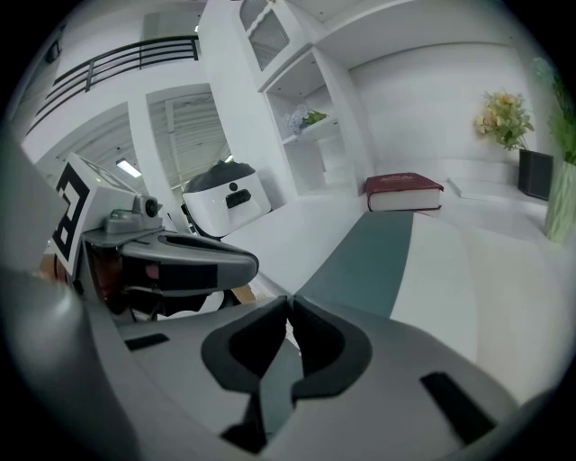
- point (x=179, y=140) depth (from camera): 223.8 cm
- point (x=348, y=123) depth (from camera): 32.8 cm
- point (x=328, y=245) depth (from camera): 22.2 cm
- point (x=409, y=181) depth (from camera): 25.7 cm
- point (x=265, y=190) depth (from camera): 124.8 cm
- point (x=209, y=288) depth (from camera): 9.0 cm
